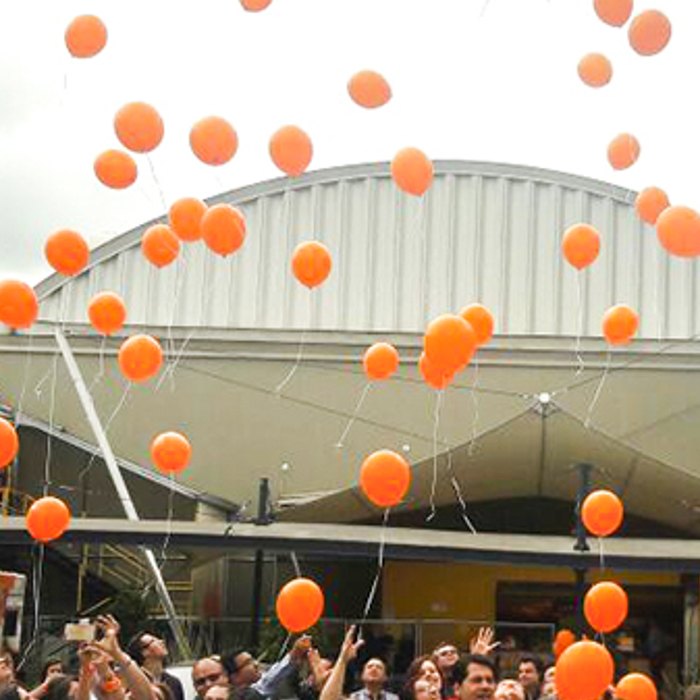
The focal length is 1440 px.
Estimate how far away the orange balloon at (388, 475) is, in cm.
832.0
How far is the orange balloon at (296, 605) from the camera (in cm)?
742.2
